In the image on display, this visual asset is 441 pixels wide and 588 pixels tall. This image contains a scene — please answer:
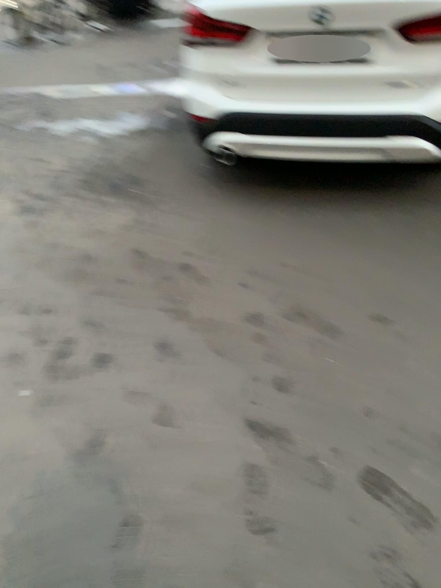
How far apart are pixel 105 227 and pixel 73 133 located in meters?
1.86

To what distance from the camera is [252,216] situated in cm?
281

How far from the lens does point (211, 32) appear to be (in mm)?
2592

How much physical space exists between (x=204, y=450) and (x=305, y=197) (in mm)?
1896

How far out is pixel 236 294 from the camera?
2191 millimetres

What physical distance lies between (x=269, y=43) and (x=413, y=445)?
6.80 feet

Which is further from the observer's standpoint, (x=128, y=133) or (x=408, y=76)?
(x=128, y=133)

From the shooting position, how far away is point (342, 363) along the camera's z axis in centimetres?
180

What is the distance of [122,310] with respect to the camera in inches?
83.9

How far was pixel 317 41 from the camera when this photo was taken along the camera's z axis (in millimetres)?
2471

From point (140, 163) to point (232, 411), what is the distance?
2.45m

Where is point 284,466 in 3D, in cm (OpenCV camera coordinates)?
(20, 54, 146)

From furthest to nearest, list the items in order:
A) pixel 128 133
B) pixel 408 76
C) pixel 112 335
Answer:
pixel 128 133, pixel 408 76, pixel 112 335

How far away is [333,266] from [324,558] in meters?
1.37

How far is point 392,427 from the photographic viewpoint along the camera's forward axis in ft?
5.10

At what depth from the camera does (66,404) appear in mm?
1708

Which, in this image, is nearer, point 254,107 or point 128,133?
point 254,107

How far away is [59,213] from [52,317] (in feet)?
3.38

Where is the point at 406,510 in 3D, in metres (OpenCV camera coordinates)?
(0.51, 0.61, 1.33)

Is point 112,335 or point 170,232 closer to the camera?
point 112,335

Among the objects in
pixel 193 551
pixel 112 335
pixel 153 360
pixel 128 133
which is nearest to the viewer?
pixel 193 551

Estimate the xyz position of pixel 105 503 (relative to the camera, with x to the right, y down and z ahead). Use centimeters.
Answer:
(-33, 62, 140)

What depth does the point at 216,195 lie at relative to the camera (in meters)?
3.06
